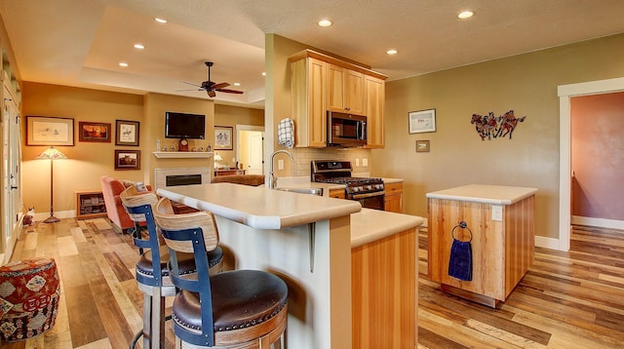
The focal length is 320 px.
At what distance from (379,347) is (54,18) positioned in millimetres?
4148

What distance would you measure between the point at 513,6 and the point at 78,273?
199 inches

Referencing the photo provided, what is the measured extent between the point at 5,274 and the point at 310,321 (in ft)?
7.00

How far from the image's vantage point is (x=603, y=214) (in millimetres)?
5312

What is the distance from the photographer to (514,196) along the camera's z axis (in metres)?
2.63

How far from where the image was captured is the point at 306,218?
102cm

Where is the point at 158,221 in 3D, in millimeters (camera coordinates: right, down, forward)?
(-523, 161, 1091)

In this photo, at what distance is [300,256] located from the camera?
134cm

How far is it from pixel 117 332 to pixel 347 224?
79.1 inches

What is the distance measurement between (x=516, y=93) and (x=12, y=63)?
6.79 meters

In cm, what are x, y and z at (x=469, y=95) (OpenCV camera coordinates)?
(234, -118, 476)

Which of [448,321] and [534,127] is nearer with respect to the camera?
[448,321]

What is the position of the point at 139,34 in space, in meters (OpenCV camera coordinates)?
(-2.26, -1.83, 4.20)

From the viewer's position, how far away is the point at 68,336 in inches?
85.7

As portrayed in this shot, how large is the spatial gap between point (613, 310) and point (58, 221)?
7.83 metres

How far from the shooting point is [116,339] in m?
2.13

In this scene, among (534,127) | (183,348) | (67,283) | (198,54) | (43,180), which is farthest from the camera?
(43,180)

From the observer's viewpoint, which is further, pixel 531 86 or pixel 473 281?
pixel 531 86

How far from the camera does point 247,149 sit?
1038 centimetres

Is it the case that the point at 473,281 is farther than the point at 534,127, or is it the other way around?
the point at 534,127

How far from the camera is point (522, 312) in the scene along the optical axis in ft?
8.09

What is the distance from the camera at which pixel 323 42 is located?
12.8 feet

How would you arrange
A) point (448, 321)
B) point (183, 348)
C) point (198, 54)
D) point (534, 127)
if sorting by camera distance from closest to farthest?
point (183, 348), point (448, 321), point (534, 127), point (198, 54)
